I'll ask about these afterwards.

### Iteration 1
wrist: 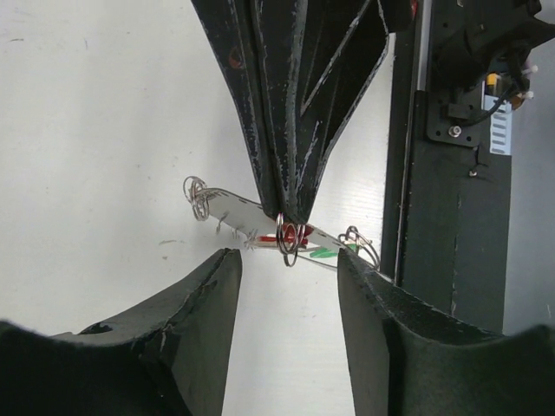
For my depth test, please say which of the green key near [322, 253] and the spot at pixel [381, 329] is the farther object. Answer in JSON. {"result": "green key near [322, 253]"}

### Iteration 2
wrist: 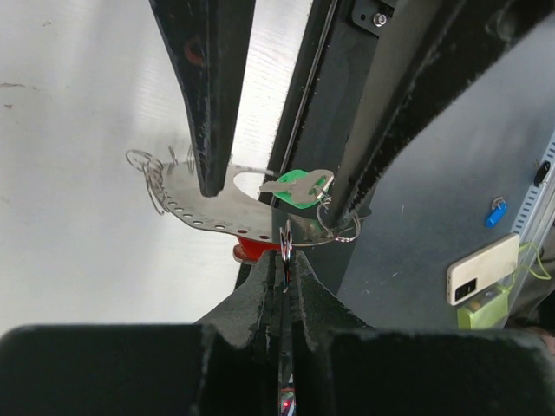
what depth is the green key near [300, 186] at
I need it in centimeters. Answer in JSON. {"result_cm": 21.5}

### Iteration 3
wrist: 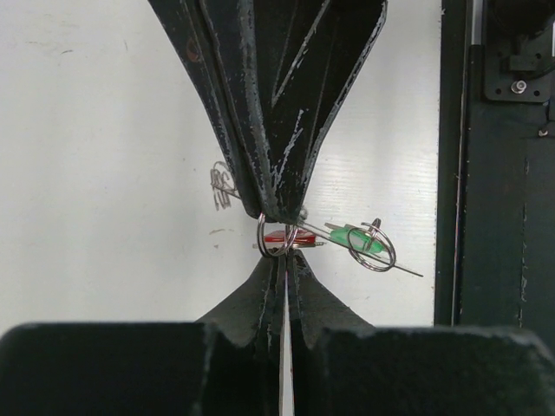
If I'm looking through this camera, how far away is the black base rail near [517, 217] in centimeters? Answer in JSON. {"result_cm": 38.5}
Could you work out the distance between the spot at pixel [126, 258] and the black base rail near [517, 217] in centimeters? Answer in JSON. {"result_cm": 42.0}

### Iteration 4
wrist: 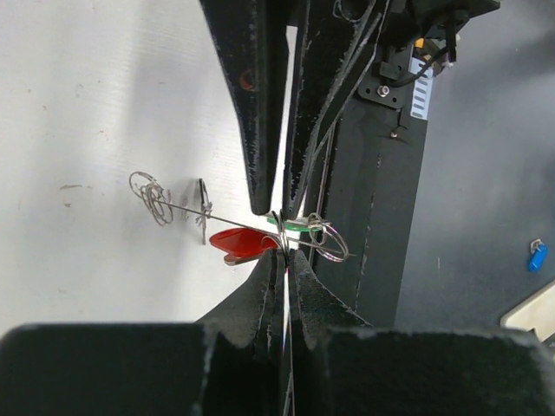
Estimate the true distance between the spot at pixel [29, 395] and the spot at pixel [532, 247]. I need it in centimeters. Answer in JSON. {"result_cm": 70.6}

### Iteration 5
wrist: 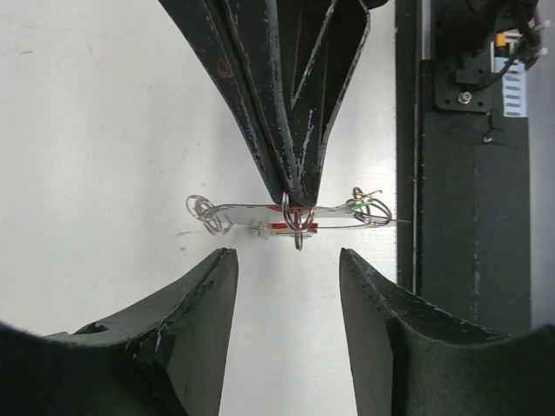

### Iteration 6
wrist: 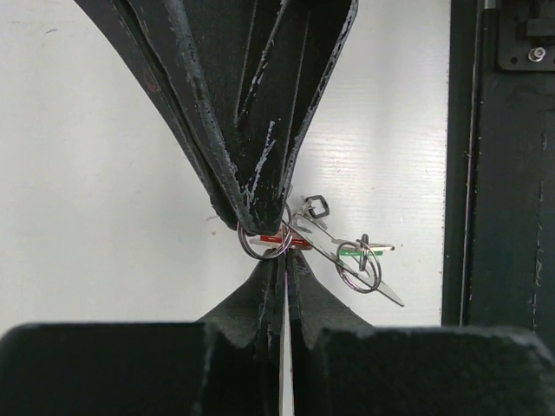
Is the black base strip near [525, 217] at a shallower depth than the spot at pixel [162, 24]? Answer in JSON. {"result": false}
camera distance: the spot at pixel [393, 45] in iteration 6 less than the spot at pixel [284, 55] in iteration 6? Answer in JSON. {"result": false}
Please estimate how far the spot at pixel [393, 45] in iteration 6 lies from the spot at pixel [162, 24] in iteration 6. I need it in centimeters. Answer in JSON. {"result_cm": 33.8}
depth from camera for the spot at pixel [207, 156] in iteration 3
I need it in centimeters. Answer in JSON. {"result_cm": 41.3}
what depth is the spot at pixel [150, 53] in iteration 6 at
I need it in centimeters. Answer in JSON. {"result_cm": 9.6}
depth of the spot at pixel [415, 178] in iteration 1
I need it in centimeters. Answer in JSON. {"result_cm": 43.6}
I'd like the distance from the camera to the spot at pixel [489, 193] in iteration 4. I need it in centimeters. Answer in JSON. {"result_cm": 54.2}
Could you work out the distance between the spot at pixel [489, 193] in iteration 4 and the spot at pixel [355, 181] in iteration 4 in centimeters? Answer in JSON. {"result_cm": 23.7}
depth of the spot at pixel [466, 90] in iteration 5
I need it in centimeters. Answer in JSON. {"result_cm": 42.7}
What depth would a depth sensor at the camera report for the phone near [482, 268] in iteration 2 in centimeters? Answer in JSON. {"result_cm": 63.0}
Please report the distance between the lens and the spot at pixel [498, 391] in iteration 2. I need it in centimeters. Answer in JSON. {"result_cm": 2.9}
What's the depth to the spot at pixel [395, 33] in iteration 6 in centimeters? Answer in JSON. {"result_cm": 37.0}
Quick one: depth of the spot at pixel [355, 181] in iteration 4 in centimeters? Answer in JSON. {"result_cm": 45.3}
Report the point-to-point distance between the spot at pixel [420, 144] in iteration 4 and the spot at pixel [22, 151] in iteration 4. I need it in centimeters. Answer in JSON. {"result_cm": 43.5}
